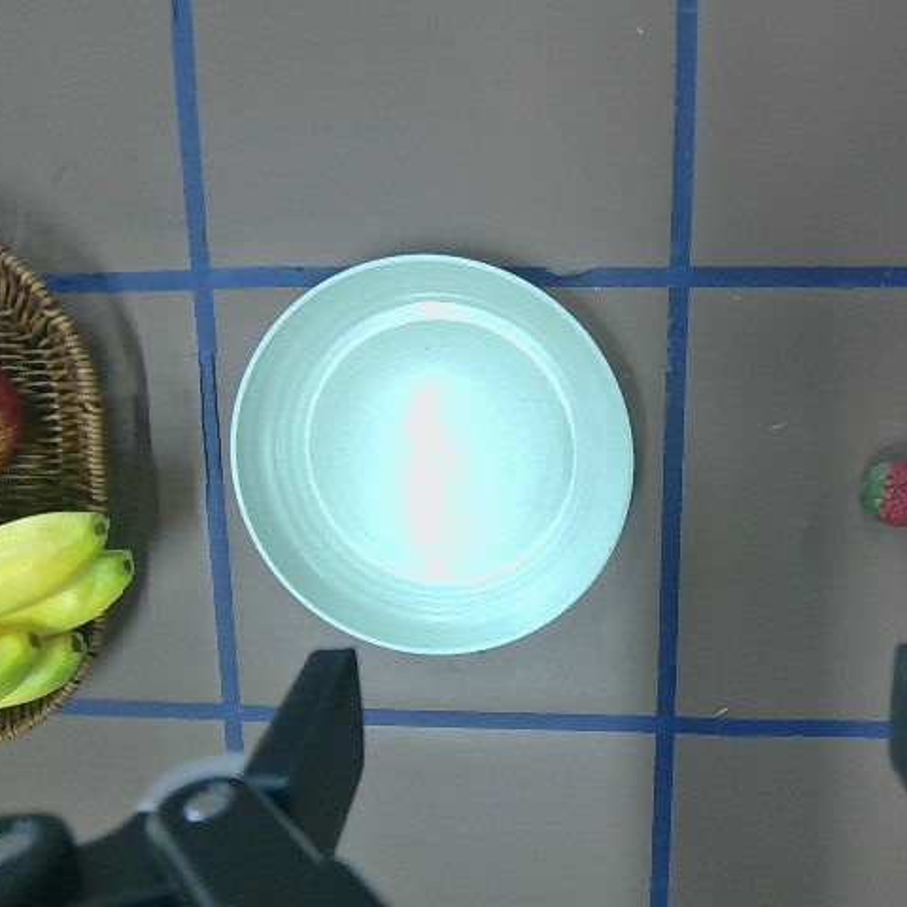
Prompt: which way would the strawberry located at column 900, row 496 have to go, left or right, to be in the middle of the frame horizontally?
A. right
B. left
Response: B.

Prompt: What horizontal direction, left or right, takes the plate located at column 435, row 444 to the strawberry located at column 900, row 496 in this picture?
A. left
B. right
Response: B.

